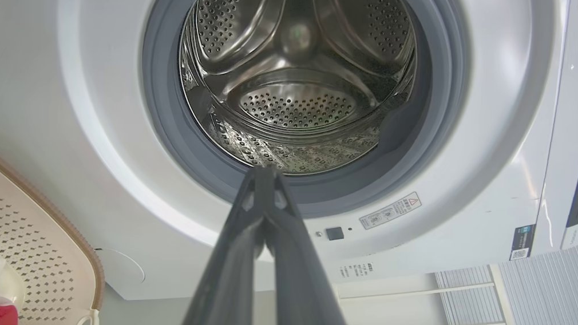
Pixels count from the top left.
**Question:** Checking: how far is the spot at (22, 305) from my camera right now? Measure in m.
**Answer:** Approximately 0.389 m.

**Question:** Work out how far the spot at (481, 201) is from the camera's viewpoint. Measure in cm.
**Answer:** Approximately 35.0 cm.

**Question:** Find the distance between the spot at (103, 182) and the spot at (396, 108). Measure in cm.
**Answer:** Approximately 40.6 cm.

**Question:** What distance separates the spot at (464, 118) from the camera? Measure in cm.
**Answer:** Approximately 31.0 cm.

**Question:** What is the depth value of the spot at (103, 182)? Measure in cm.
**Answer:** Approximately 37.1 cm.

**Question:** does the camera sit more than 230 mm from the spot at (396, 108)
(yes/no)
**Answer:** Yes.

